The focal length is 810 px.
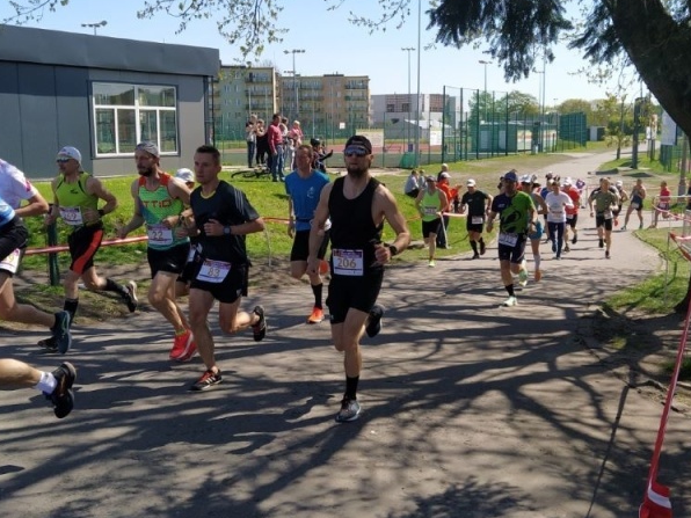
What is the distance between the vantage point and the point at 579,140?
255ft

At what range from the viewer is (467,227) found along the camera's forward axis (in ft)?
56.0

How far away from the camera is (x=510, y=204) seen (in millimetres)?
11465

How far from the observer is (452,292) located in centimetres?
1217

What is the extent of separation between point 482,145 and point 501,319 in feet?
140

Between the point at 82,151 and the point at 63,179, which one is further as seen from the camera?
the point at 82,151

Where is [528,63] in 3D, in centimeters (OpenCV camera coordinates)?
(237, -255, 1049)

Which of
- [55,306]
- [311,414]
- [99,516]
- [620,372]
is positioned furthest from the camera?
[55,306]

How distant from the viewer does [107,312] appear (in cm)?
996

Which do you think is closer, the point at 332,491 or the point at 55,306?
the point at 332,491

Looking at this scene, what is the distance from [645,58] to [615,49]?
860 mm

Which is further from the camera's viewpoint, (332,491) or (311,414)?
(311,414)

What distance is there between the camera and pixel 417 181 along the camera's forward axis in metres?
19.5

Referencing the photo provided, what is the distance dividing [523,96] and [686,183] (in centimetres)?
5199

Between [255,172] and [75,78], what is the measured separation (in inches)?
234

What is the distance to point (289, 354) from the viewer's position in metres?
7.88

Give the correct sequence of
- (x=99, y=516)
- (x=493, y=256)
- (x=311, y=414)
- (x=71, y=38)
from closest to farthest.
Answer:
(x=99, y=516) → (x=311, y=414) → (x=493, y=256) → (x=71, y=38)

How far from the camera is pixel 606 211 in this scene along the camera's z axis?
745 inches

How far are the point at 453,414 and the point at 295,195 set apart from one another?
3.89 m

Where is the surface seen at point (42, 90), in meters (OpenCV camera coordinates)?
(-8.59, -4.76, 22.68)

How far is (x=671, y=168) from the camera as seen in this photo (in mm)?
52466

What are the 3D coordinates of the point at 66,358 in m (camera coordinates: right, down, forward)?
(-2.59, 0.93, 7.50)

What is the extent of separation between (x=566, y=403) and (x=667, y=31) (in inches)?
147
